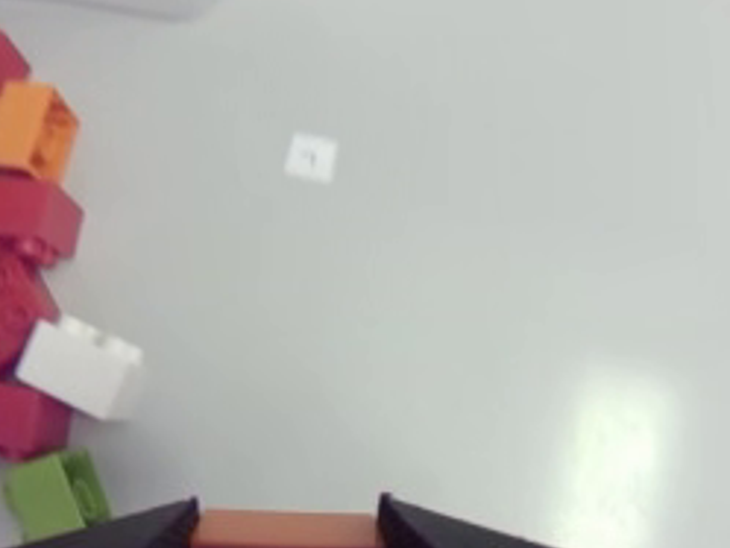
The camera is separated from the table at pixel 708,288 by 23.6 centimetres.
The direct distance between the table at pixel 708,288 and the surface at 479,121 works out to 10.9 centimetres.
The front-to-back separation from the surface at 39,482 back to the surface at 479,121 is 7.1 centimetres.
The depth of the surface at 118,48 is 23.7 centimetres.
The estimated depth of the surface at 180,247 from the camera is 22.1 centimetres.
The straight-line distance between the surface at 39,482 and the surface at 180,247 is 9.2 centimetres.
